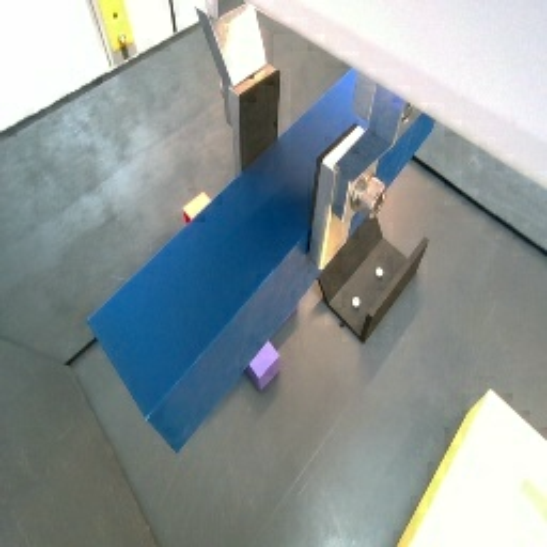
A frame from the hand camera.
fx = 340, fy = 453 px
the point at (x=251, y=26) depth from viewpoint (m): 0.144
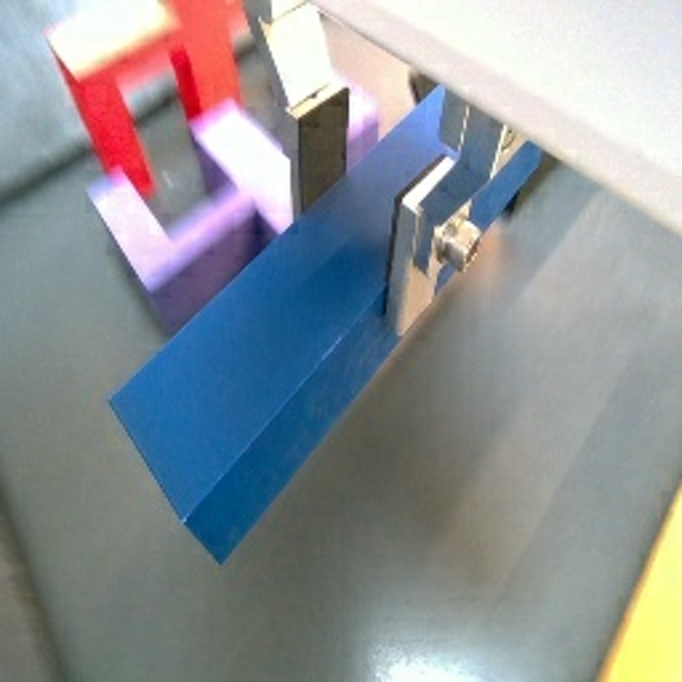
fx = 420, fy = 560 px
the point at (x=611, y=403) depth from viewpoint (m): 0.195
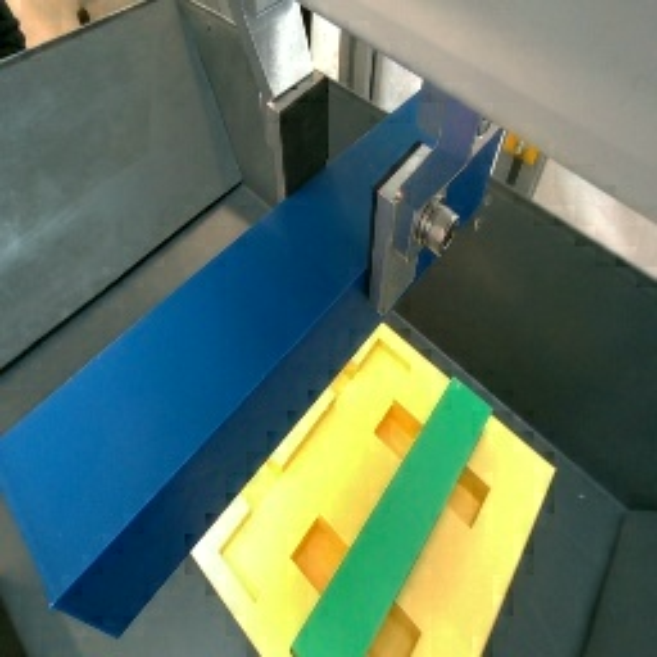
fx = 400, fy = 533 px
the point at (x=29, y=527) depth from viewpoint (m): 0.099
